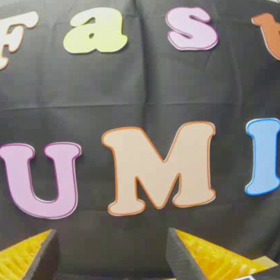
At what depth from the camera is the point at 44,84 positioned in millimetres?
667

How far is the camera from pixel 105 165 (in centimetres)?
65.1

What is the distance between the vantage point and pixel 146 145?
0.659 metres

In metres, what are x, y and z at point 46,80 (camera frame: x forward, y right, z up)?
(0.669, -0.305, 0.229)

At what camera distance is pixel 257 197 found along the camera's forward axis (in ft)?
2.246

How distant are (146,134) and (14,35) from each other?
67.6 cm

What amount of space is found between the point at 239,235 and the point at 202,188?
27.3cm

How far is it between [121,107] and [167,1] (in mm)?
550

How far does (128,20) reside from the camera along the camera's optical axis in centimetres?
69.4

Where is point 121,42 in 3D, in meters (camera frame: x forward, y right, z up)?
(0.695, -0.057, 0.381)

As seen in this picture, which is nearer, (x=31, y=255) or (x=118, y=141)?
(x=31, y=255)

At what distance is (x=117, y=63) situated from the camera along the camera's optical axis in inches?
26.90

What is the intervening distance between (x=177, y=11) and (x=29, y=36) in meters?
0.572

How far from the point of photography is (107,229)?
2.113 feet

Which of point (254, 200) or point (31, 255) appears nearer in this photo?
point (31, 255)

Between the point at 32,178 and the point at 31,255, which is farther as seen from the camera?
the point at 32,178

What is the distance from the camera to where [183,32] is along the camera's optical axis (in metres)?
0.711

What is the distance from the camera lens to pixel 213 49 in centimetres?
70.7

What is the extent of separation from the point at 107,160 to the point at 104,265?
0.418 meters

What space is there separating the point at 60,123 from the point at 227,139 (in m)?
0.530

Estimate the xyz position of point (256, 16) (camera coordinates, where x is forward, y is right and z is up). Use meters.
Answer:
(0.742, 0.534, 0.623)
